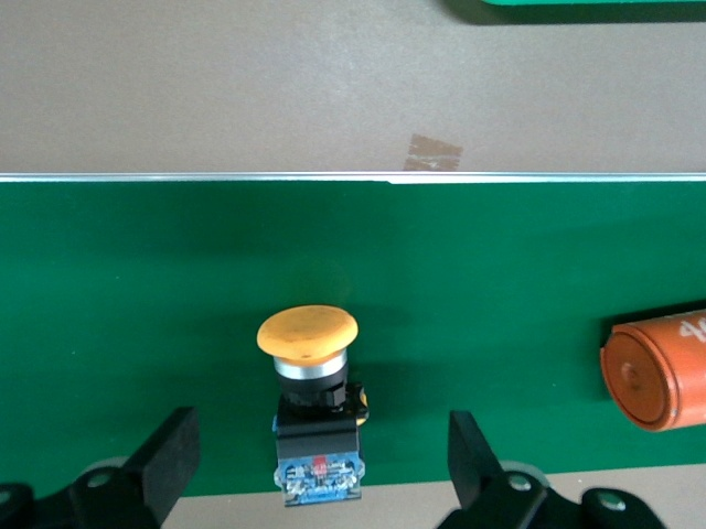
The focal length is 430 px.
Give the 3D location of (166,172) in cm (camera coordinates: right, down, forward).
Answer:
(-10.0, -5.0, 22.4)

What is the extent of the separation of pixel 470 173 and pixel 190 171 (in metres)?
0.15

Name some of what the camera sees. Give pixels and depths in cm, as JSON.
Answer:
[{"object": "yellow-capped button", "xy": [309, 380], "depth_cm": 15.2}]

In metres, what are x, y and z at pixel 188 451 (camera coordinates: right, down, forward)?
(-0.056, 0.062, 0.141)

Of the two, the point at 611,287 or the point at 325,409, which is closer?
the point at 325,409

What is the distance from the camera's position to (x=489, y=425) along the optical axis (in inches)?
8.00

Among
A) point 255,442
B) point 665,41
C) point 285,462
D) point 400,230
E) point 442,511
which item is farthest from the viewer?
point 442,511

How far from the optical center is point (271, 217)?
0.17m

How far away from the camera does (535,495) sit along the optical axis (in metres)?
0.10

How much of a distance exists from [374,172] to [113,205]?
0.13 metres

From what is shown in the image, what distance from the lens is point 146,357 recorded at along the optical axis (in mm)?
180

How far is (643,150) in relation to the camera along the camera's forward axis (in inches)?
9.52

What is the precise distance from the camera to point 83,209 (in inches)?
6.30

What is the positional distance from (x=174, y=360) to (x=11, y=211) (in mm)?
83

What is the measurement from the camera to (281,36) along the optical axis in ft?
0.69

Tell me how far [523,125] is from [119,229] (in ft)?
0.67

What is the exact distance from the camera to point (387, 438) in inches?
7.91

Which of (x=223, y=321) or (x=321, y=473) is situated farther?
(x=223, y=321)
